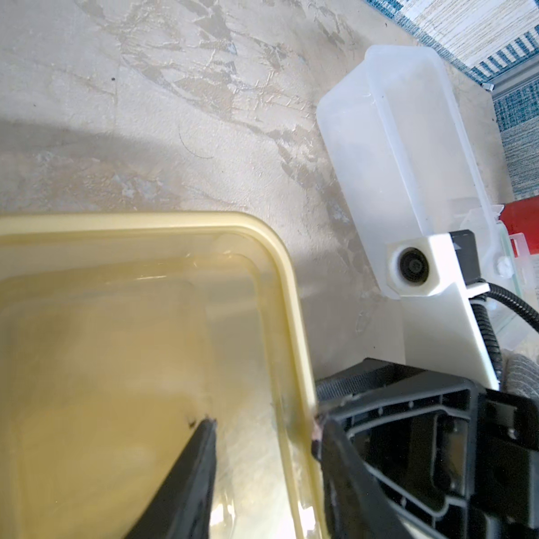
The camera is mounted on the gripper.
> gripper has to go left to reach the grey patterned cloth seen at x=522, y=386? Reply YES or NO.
NO.
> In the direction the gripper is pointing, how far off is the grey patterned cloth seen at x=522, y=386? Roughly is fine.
4 centimeters.
